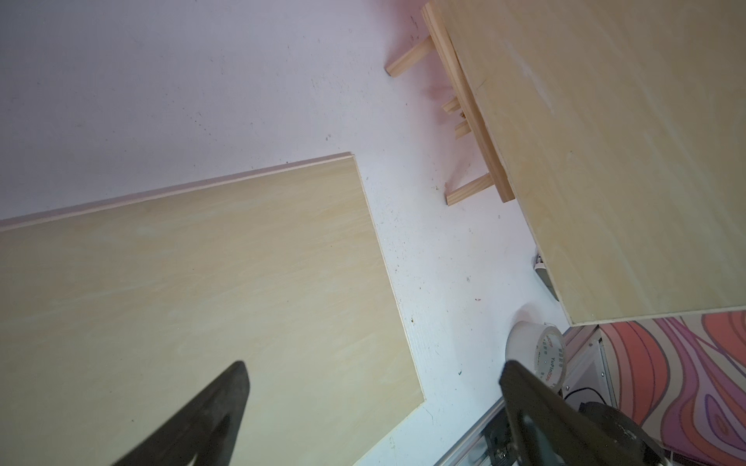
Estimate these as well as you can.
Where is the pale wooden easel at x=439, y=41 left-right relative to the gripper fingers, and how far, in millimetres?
71 millimeters to the right
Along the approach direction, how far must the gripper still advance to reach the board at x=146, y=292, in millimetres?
99 millimeters
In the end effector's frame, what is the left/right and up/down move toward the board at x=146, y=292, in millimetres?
179 millimeters to the left, 45 millimeters down
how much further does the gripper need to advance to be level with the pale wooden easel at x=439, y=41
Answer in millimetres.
279 millimeters
